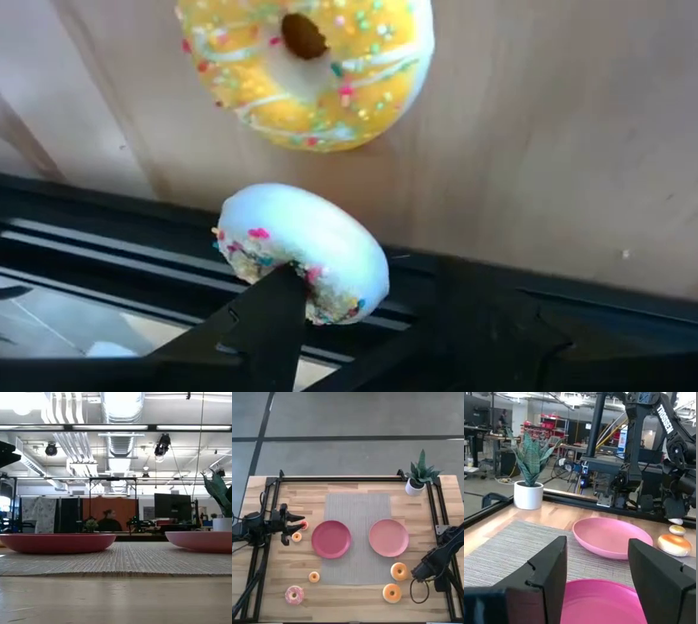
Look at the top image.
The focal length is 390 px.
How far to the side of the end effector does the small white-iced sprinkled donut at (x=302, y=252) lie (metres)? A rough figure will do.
0.02 m to the left

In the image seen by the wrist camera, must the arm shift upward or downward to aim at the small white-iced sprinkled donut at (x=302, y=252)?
up

